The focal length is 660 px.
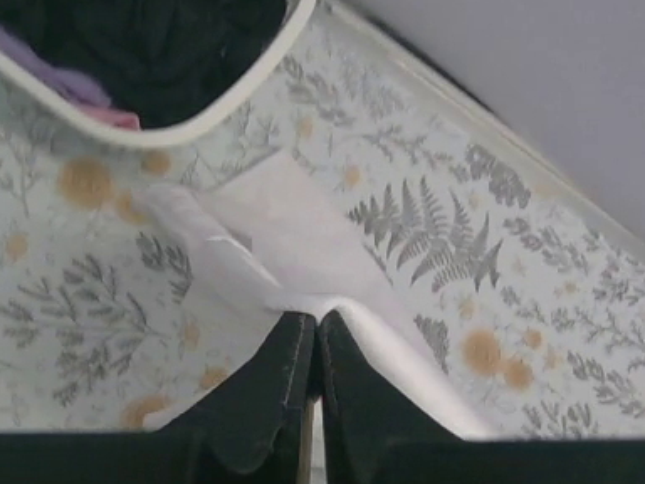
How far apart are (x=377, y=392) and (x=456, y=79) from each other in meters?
0.595

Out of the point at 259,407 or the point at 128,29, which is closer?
the point at 259,407

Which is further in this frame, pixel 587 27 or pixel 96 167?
pixel 587 27

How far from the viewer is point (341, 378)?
0.099 m

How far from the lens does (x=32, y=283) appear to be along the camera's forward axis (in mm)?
459

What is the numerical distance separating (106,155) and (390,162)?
0.795ft

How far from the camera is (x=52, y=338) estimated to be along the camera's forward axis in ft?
1.492

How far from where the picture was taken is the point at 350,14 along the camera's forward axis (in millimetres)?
613

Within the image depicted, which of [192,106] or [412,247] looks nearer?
[192,106]

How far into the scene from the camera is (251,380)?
98 mm

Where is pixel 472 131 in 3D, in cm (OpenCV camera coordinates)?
(14.4, -10.6, 63.3)

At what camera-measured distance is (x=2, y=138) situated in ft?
1.554

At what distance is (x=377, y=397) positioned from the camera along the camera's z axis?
0.302 feet

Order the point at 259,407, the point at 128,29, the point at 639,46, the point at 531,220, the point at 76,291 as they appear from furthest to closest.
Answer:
the point at 531,220
the point at 639,46
the point at 76,291
the point at 128,29
the point at 259,407

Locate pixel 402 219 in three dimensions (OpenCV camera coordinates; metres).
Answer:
(0.070, -0.020, 0.580)

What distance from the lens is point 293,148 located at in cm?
55.8

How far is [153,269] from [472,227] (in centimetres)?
28.9

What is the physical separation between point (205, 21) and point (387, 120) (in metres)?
0.203

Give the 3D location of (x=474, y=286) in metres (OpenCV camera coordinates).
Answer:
(0.136, 0.040, 0.592)

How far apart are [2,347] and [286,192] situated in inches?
9.50

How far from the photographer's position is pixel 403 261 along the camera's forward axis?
0.571 m

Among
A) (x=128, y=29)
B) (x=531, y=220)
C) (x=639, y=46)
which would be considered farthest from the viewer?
(x=531, y=220)

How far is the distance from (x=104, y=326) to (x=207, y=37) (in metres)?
0.216
